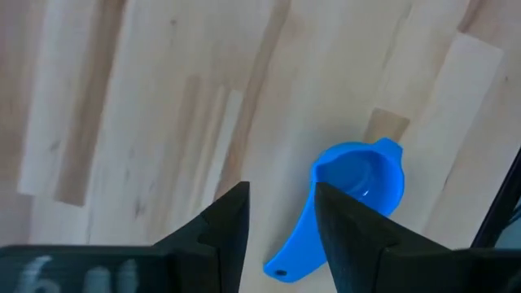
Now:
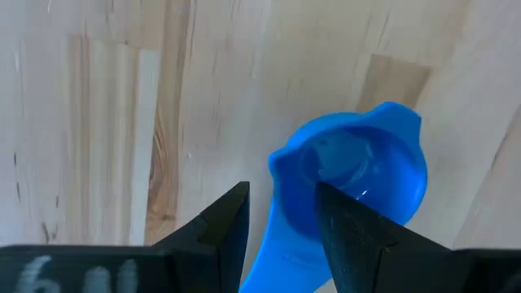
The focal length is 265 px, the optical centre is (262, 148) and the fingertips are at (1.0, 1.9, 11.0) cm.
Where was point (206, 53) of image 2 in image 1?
[273, 95]
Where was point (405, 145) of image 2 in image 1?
[392, 165]
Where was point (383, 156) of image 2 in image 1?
[378, 171]
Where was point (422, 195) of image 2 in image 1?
[400, 196]
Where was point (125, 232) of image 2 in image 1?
[196, 210]
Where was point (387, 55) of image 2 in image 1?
[384, 109]
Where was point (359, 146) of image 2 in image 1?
[365, 163]
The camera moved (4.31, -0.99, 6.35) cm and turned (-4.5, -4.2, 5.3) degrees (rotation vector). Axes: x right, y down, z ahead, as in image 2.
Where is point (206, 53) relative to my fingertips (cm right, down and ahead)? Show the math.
Match in image 1: (273, 95)
Lens distortion: small
Corrected for the turn = (273, 95) rotated by (4.5, 4.2, -5.3) degrees = (287, 71)
Shift in x = 287 - 206 = 81 px
Pixels from centre = 287 - 262 = 25 px
Depth = (focal length · move right - pixels from centre · move ahead) / shift = (265 · 4.31 - 25 · 6.35) / 81 = (1142.15 - 158.75) / 81 = 983.4 / 81 = 12.1 cm
Right of the camera = (x - centre x) · depth / focal length = (206 - 262) · 12.1 / 265 = -2.6 cm
Down from the camera = (y - centre y) · depth / focal length = (53 - 148) · 12.1 / 265 = -4.3 cm
Offset = (right, down, depth) - fingertips = (-2.6, -4.3, 12.1) - (1.0, 1.9, 11.0) = (-3.6, -6.2, 1.1) cm
Would closing now pinch that exact spot? no
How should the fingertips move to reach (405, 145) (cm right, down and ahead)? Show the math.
Match in image 1: (392, 165)
Lens distortion: small
Corrected for the turn = (392, 165) rotated by (4.5, 4.2, -5.3) degrees = (417, 131)
Shift in y = 131 - 145 = -14 px
Pixels from centre = 131 - 148 = -17 px
Depth = (focal length · move down - pixels from centre · move ahead) / shift = (265 · (-0.99) - (-17) · 6.35) / (-14) = (-262.35 - (-107.95)) / (-14) = -154.4 / (-14) = 11.0 cm
Right of the camera = (x - centre x) · depth / focal length = (405 - 262) · 11.0 / 265 = 5.9 cm
Down from the camera = (y - centre y) · depth / focal length = (145 - 148) · 11.0 / 265 = -0.1 cm
Offset = (right, down, depth) - fingertips = (5.9, -0.1, 11.0) - (1.0, 1.9, 11.0) = (4.9, -2.0, 0.0) cm
Would closing now pinch that exact spot? no
